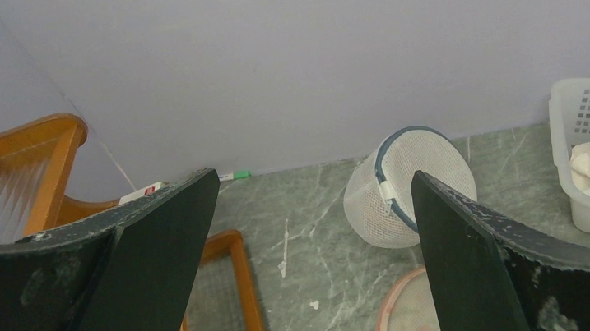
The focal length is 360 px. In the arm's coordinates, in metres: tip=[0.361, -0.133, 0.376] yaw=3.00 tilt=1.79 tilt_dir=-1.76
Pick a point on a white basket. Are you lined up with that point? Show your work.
White basket: at (415, 150)
Spot straight below the gripper: below the picture
Error right in the picture ≈ 0.084 m
Error up in the picture ≈ 0.270 m
Picture right, in the arm's axes = (cos(yaw), sin(yaw)) = (cos(3.00), sin(3.00)) = (-0.990, 0.141)
Picture up, in the arm's axes = (-sin(yaw), cos(yaw)) = (-0.141, -0.990)
Move = error right * picture right + error up * picture up = 0.084 * (-0.990, 0.141) + 0.270 * (-0.141, -0.990) = (-0.121, -0.255) m
Target = tip + move = (0.361, -0.133) + (-0.121, -0.255) = (0.240, -0.388) m
Length of the move = sqrt((-0.121)^2 + (-0.255)^2) = 0.282 m
Lined up (within 0.02 m)? 0.282 >= 0.02, so no
